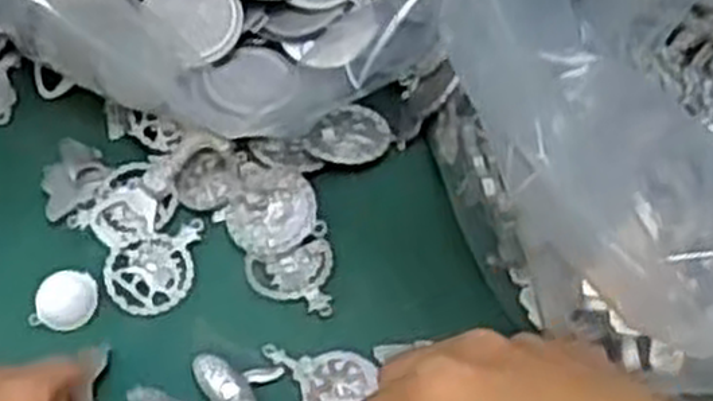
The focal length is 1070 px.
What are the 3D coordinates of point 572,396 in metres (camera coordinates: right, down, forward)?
(0.057, 0.052, 0.284)

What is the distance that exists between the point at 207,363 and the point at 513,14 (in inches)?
7.34

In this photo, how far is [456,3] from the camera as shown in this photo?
0.443m

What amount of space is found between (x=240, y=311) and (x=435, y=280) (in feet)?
0.251

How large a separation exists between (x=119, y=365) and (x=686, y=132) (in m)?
0.226

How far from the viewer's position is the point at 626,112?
405 mm

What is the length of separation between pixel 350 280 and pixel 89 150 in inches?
5.08

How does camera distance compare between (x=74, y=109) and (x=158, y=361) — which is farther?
(x=74, y=109)

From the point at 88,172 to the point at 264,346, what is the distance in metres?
0.112

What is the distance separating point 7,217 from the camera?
0.441m

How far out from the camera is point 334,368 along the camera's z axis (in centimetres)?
39.5

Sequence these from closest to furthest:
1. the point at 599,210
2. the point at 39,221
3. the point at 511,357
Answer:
the point at 511,357 → the point at 599,210 → the point at 39,221

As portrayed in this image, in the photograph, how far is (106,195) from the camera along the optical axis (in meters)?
0.440

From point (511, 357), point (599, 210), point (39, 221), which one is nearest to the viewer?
point (511, 357)

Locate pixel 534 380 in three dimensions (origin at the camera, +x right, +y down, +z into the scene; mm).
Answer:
(48, 49, 292)

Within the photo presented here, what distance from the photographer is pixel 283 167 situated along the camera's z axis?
43.9cm

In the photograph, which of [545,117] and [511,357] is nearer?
[511,357]

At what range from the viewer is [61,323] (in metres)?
0.409

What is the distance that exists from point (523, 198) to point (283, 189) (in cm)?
9.6

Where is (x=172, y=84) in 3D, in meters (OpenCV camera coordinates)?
(-0.074, -0.047, 0.428)

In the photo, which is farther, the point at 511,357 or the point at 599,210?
the point at 599,210

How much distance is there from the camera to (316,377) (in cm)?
39.3

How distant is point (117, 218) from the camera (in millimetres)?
435
